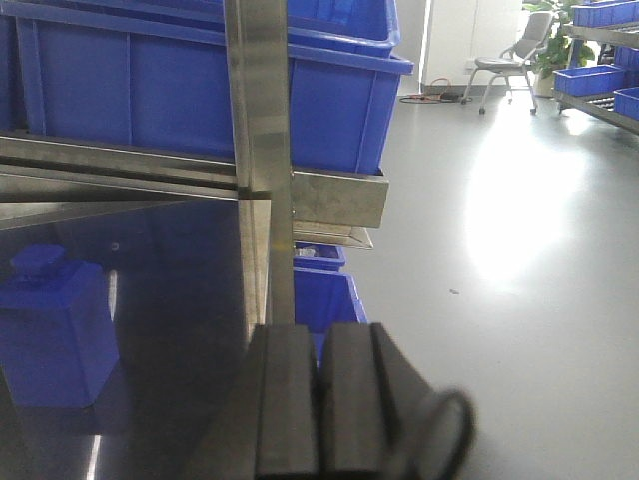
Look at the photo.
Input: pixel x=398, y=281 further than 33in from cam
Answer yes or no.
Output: Yes
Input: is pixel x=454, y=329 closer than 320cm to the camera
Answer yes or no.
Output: Yes
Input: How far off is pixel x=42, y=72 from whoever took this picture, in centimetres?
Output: 57.2cm
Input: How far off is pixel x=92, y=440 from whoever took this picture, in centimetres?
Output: 25.5cm
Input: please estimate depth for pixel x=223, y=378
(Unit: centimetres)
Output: 29.8cm
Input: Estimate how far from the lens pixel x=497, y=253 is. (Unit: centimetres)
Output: 207.2cm
